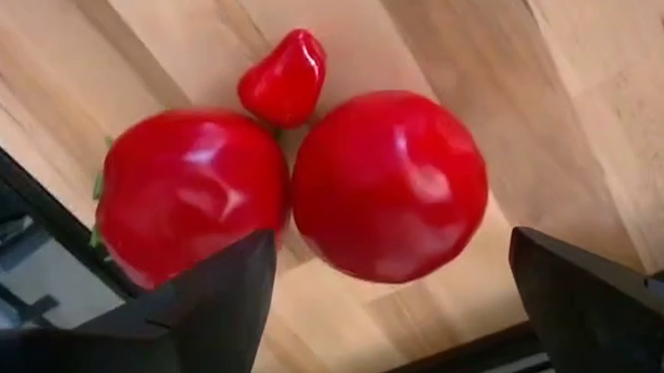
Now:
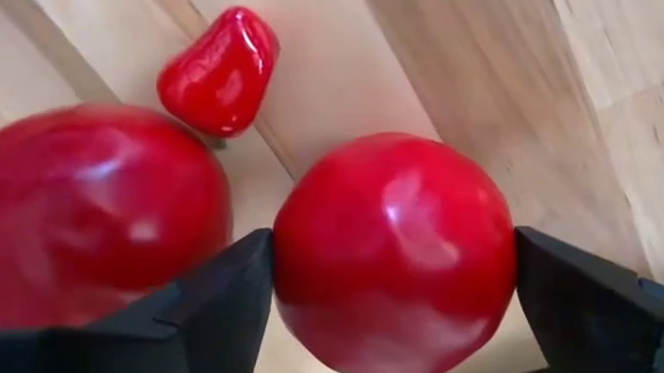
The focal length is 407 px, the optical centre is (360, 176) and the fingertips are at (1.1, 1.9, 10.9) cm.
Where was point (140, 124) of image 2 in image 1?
[230, 120]
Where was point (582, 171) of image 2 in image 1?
[563, 145]
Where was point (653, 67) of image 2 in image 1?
[611, 61]
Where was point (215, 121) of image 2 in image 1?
[282, 117]
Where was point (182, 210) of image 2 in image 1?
[262, 181]
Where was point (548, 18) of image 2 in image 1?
[529, 25]
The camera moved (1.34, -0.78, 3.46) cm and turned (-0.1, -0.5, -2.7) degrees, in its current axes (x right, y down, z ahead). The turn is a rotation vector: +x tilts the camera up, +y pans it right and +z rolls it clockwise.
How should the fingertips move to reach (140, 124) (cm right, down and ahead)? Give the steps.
Match in image 1: (230, 120)
Lens distortion: small
With the camera's turn undone = (230, 120) rotated by (0.1, 0.5, 2.7) degrees = (237, 113)
Parallax in x = 237 - 140 = 97 px
Pixels from centre = 237 - 360 = -123 px
Depth = (focal length × move right - pixels from centre × move ahead) / parallax = (407 × 1.34 - (-123) × 3.46) / 97 = (545.38 - (-425.58)) / 97 = 970.96 / 97 = 10.0 cm
Right of the camera = (x - centre x) × depth / focal length = (140 - 360) × 10.0 / 407 = -5.4 cm
Down from the camera = (y - centre y) × depth / focal length = (124 - 176) × 10.0 / 407 = -1.3 cm
From the fingertips = (right, down, depth) - fingertips = (-5.4, -1.3, 10.0) - (1.1, 1.9, 10.9) = (-6.5, -3.2, -0.9) cm
Between the fingers? no
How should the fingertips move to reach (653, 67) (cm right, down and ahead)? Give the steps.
Match in image 1: (611, 61)
Lens distortion: small
With the camera's turn undone = (611, 61) rotated by (0.1, 0.5, 2.7) degrees = (621, 72)
Parallax in x = 621 - 653 = -32 px
Pixels from centre = 621 - 360 = 261 px
Depth = (focal length × move right - pixels from centre × move ahead) / parallax = (407 × 1.34 - 261 × 3.46) / (-32) = (545.38 - 903.06) / (-32) = -357.68 / (-32) = 11.2 cm
Right of the camera = (x - centre x) × depth / focal length = (653 - 360) × 11.2 / 407 = 8.1 cm
Down from the camera = (y - centre y) × depth / focal length = (67 - 176) × 11.2 / 407 = -3.0 cm
From the fingertips = (right, down, depth) - fingertips = (8.1, -3.0, 11.2) - (1.1, 1.9, 10.9) = (7.0, -4.9, 0.3) cm
Between the fingers? no
